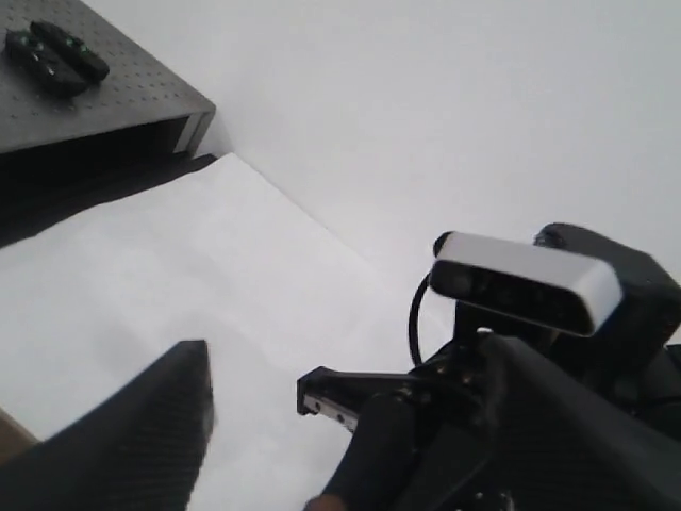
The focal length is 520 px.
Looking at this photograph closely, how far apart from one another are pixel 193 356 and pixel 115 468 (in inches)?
1.30

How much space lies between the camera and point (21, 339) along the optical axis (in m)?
0.410

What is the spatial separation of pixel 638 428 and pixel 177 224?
0.599 metres

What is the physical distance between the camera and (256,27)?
0.740 metres

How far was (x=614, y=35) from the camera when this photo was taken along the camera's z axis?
0.598 metres

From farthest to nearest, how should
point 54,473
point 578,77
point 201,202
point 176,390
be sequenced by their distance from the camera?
1. point 201,202
2. point 578,77
3. point 176,390
4. point 54,473

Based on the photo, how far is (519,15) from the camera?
625 millimetres

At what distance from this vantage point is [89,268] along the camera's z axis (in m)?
0.500

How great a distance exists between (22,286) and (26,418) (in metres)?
0.124

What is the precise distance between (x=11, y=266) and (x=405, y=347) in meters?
0.461

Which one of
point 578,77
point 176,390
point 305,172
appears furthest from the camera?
point 305,172

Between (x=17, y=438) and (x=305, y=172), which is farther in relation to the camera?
(x=305, y=172)

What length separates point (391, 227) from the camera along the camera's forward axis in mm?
776

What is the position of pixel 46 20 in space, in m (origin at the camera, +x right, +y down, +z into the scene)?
(-0.382, -0.275, 0.688)

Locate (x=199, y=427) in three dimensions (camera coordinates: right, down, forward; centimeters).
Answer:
(-2.9, 4.0, 11.0)

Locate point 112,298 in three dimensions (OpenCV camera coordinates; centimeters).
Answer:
(-21.1, 6.1, 48.8)

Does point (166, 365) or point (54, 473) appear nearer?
point (54, 473)

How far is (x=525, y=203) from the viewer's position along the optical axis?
2.279 feet

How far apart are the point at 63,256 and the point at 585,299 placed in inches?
18.25

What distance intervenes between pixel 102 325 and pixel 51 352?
2.01 inches

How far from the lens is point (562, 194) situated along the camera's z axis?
674mm

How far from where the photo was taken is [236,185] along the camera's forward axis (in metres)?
0.774

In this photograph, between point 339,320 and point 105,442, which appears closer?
point 105,442
